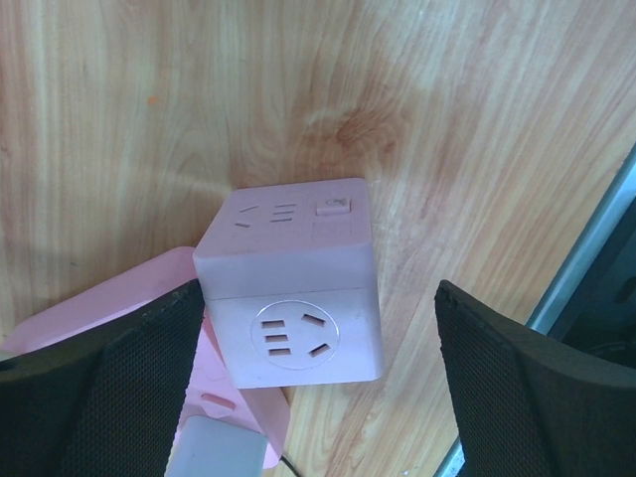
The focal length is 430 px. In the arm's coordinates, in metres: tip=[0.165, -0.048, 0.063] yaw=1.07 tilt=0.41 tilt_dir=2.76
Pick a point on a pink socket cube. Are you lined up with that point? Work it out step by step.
Pink socket cube: pixel (292, 288)
Where the gripper would land: (319, 292)
Offset right in the picture ≈ -0.008 m
Offset up in the picture ≈ 0.008 m
Picture right, in the arm's axes = (cos(yaw), sin(yaw)) = (cos(1.07), sin(1.07)) = (0.480, 0.877)
Picture up, in the arm's axes = (-sin(yaw), cos(yaw)) = (-0.877, 0.480)
Move = offset right · picture right + offset up · picture up = -0.008 · (0.480, 0.877) + 0.008 · (-0.877, 0.480) = (-0.011, -0.003) m
Goal = tip + move = (0.165, -0.048) + (-0.011, -0.003) = (0.154, -0.051) m
Distance to move = √((-0.011)² + (-0.003)²) = 0.011 m
Lined up (within 0.02 m)? 0.011 < 0.02, so yes
